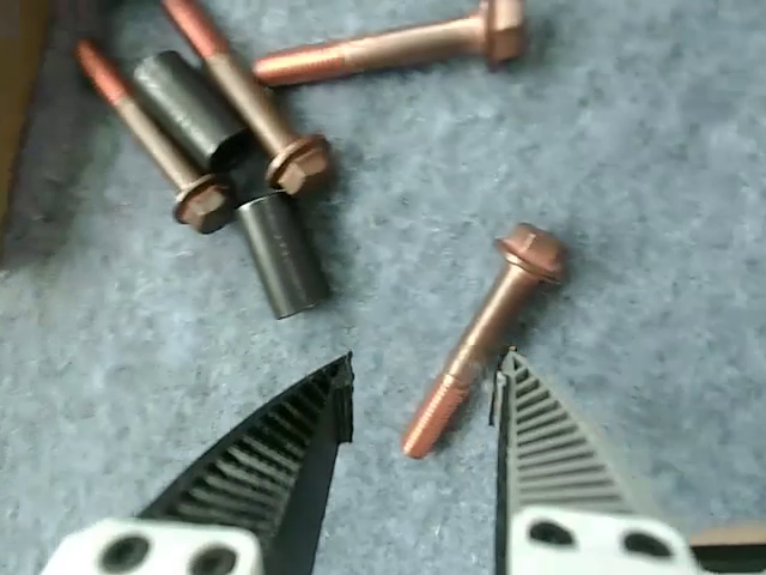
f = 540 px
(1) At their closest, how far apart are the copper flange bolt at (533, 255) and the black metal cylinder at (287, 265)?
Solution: 3.7 cm
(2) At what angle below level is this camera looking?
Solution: 74°
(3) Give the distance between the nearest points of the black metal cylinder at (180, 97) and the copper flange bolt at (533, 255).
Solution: 7.6 cm
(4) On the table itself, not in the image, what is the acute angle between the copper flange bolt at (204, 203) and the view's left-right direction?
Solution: 50°
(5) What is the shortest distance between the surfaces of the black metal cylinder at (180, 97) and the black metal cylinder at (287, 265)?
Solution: 1.4 cm
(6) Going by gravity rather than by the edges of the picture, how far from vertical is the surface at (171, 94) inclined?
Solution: 87°
